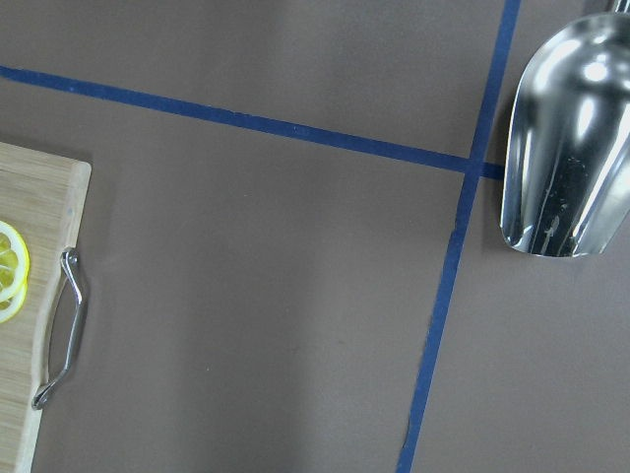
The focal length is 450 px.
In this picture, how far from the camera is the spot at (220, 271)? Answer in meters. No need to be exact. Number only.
0.33
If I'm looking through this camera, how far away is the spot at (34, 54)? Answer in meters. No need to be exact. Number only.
0.33
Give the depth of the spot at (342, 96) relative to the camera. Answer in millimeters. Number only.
315
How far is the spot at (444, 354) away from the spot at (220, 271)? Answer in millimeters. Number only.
169
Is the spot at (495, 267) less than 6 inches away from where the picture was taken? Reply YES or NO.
NO
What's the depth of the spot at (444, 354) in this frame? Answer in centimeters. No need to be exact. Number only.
32
